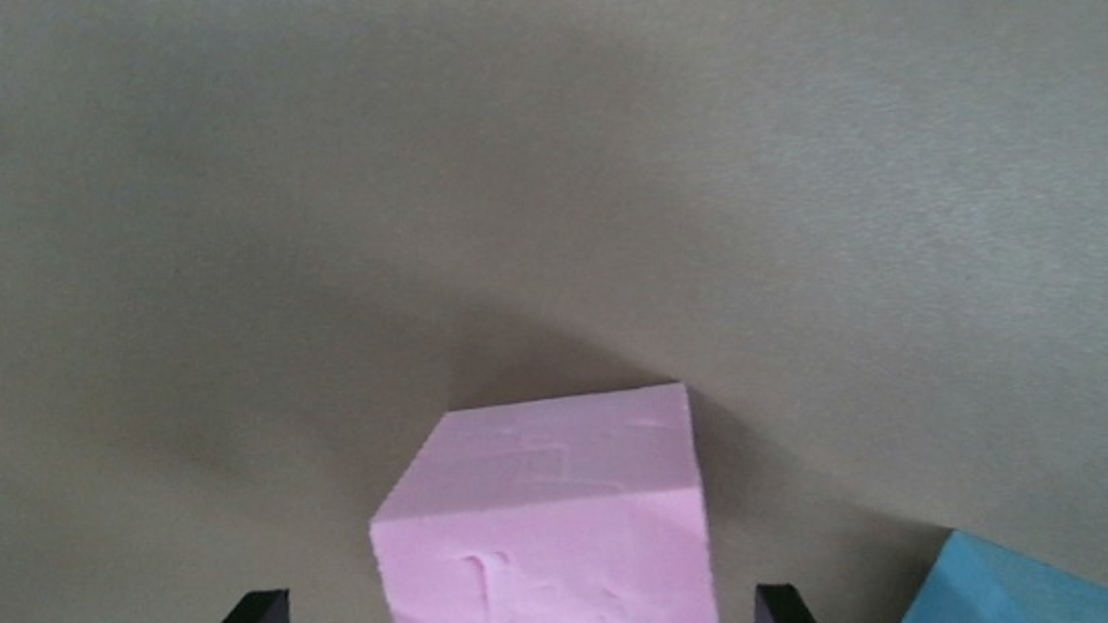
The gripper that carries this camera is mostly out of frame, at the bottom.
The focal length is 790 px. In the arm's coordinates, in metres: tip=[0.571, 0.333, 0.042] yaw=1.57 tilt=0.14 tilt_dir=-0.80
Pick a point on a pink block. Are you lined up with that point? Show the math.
Pink block: at (555, 581)
Spot straight below the gripper: (523, 601)
Error right in the image ≈ 0.009 m
Error up in the image ≈ 0.015 m
Image right, in the arm's axes = (cos(yaw), sin(yaw)) = (cos(1.57), sin(1.57)) = (0.001, 1.000)
Image up, in the arm's axes = (-sin(yaw), cos(yaw)) = (-1.000, 0.001)
Move = error right · image right + error up · image up = 0.009 · (0.001, 1.000) + 0.015 · (-1.000, 0.001) = (-0.015, 0.009) m
Goal = tip + move = (0.571, 0.333) + (-0.015, 0.009) = (0.556, 0.342) m
Length of the move = √((-0.015)² + 0.009²) = 0.017 m
Lined up (within 0.02 m)? 0.017 < 0.02, so yes
